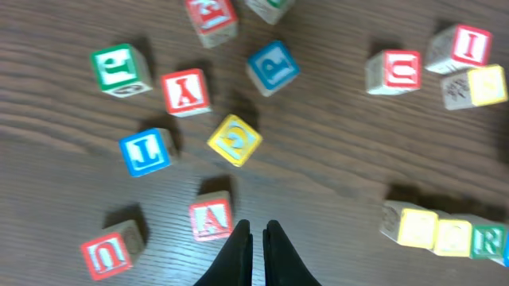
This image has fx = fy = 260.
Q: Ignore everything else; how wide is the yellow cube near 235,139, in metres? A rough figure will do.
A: I'd put it at 0.03 m.
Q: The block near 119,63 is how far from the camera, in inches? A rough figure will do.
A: 7 in or so.
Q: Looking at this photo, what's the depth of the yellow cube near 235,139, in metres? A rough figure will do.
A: Looks like 0.20 m.
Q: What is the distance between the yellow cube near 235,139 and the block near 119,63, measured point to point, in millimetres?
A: About 103 mm, straight-line.
